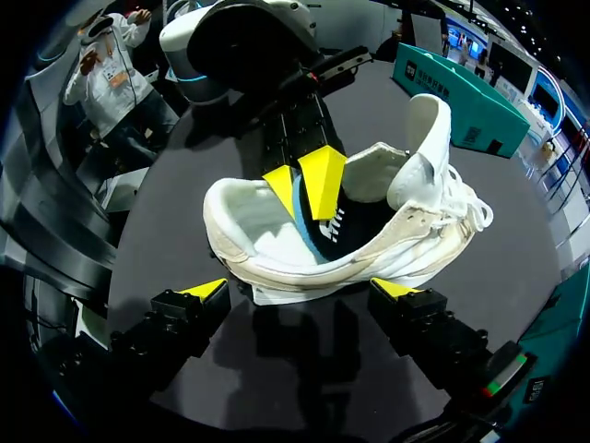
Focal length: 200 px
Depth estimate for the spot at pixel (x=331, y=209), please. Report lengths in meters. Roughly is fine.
0.11 meters.
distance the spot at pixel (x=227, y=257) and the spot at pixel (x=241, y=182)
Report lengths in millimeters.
Roughly 46 millimeters.
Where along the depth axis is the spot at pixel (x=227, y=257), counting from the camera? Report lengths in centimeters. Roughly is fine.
Looks like 11 centimeters.
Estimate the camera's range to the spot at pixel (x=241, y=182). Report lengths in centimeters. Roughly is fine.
Depth: 11 centimeters.
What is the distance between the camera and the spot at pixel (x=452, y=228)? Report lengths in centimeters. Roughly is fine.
Maybe 14 centimeters.
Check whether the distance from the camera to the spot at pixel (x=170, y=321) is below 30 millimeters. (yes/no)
no
